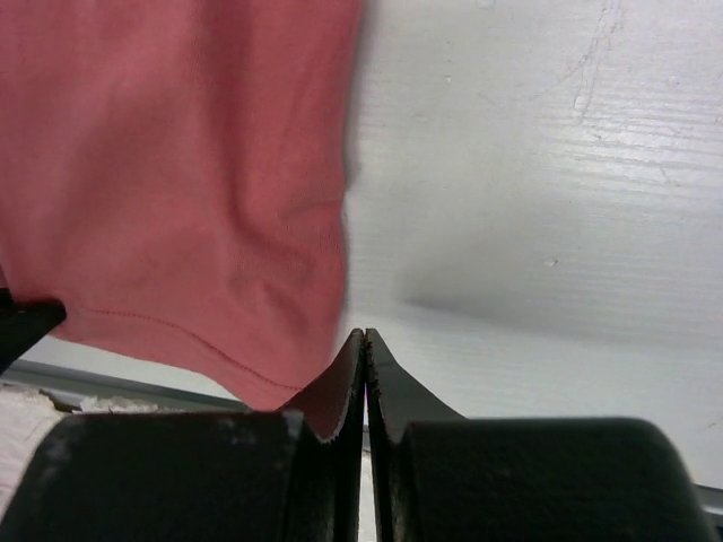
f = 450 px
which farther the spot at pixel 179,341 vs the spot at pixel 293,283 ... The spot at pixel 179,341.
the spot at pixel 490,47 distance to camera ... 11.8 cm.
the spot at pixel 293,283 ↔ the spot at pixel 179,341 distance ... 7.0 cm.
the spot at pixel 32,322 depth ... 19.0 cm.
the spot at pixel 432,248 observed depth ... 15.3 cm.
